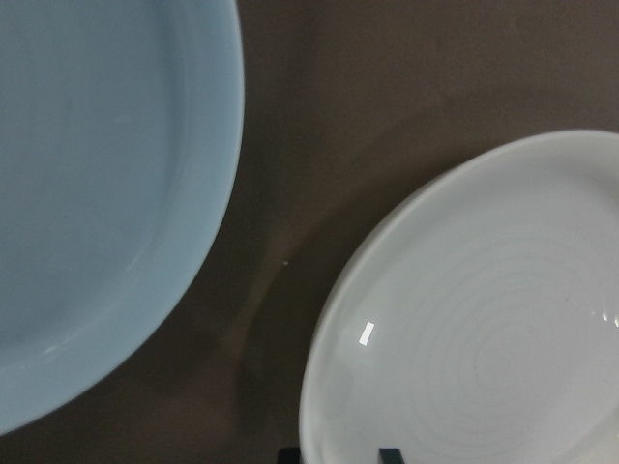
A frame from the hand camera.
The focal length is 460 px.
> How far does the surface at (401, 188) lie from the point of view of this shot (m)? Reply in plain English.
The distance from the camera to the surface at (401, 188) comes out to 0.154 m.
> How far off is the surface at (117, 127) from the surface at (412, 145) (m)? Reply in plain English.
The surface at (412, 145) and the surface at (117, 127) sit about 0.090 m from each other.
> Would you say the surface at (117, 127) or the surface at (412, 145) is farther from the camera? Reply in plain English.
Between the surface at (412, 145) and the surface at (117, 127), the one that lies farther from the camera is the surface at (412, 145).
